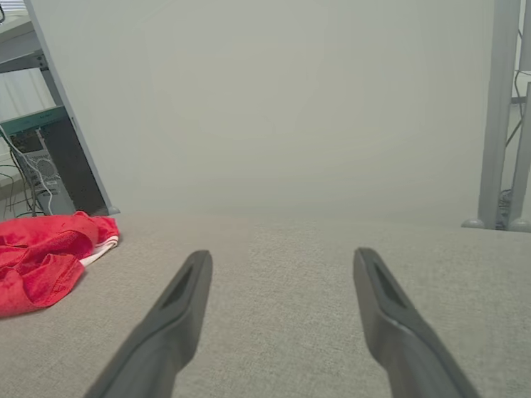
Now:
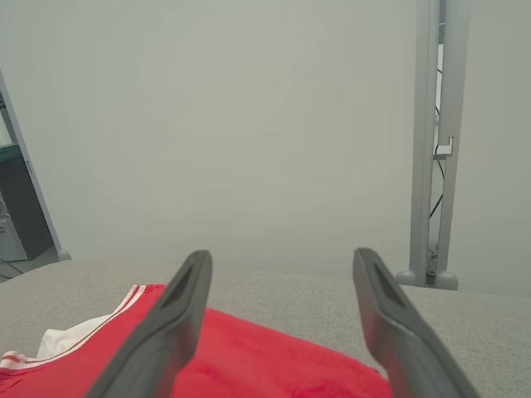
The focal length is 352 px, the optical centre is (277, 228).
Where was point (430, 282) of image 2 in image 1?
[501, 229]
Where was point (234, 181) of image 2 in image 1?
[282, 127]
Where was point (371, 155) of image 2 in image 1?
[438, 88]
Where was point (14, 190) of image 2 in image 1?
[62, 152]
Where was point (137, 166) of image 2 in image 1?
[180, 117]
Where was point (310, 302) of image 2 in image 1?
[380, 247]
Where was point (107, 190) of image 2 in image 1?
[152, 144]
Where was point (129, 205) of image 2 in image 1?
[174, 159]
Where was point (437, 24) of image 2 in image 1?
out of view
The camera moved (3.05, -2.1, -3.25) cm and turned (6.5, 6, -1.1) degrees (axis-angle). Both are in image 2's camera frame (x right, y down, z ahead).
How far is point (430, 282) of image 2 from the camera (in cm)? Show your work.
Same point in image 1: (501, 229)
Lens distortion: small
Corrected for the turn = (501, 229) rotated by (-6.5, -6, 1.1) degrees = (453, 272)
Parallax in x = 453 − 430 = 23 px
Pixels from centre = 453 − 277 = 176 px
Depth = (focal length × move right − pixels from centre × move ahead) ÷ parallax = (352 × 3.05 − 176 × (-3.25)) ÷ 23 = (1073.6 − (-572)) ÷ 23 = 1645.6 ÷ 23 = 71.5 cm
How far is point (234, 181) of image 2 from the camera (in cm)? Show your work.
Same point in image 1: (282, 127)
Lens distortion: small
Corrected for the turn = (282, 127) rotated by (-6.5, -6, 1.1) degrees = (247, 169)
Parallax in x = 247 − 234 = 13 px
Pixels from centre = 247 − 277 = -30 px
Depth = (focal length × move right − pixels from centre × move ahead) ÷ parallax = (352 × 3.05 − (-30) × (-3.25)) ÷ 13 = (1073.6 − 97.5) ÷ 13 = 976.1 ÷ 13 = 75.1 cm
